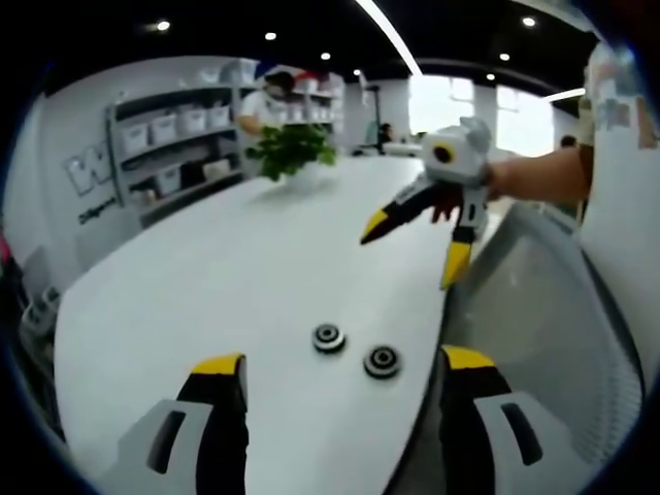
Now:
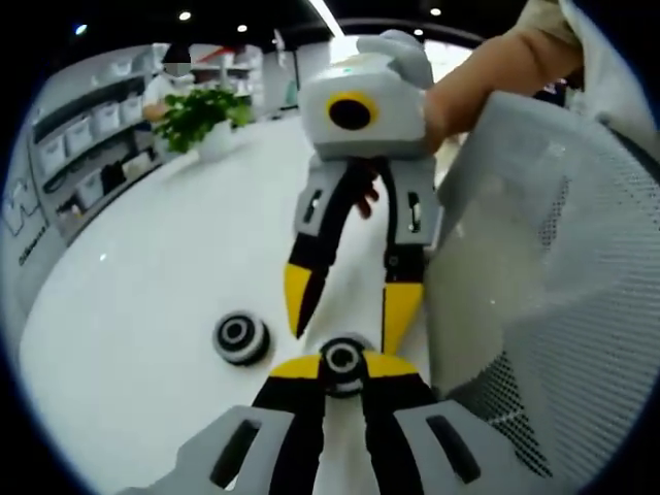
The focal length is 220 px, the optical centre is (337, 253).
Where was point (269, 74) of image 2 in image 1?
[351, 106]
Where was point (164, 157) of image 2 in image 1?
[248, 170]
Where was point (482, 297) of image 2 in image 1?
[475, 344]
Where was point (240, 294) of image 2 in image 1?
[328, 313]
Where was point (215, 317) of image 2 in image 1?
[309, 323]
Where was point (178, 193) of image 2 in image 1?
[272, 218]
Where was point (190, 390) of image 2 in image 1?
[284, 362]
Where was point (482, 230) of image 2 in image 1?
[486, 301]
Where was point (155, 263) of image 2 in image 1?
[258, 275]
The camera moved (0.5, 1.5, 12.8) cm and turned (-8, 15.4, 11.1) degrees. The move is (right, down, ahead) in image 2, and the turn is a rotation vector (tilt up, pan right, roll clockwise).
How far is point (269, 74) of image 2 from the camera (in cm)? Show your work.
Same point in image 1: (351, 106)
Lens distortion: too large to triangulate
Estimated depth ~ 335.5 cm
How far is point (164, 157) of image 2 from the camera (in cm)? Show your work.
Same point in image 1: (248, 170)
Lens distortion: too large to triangulate
Estimated depth ~ 127.3 cm
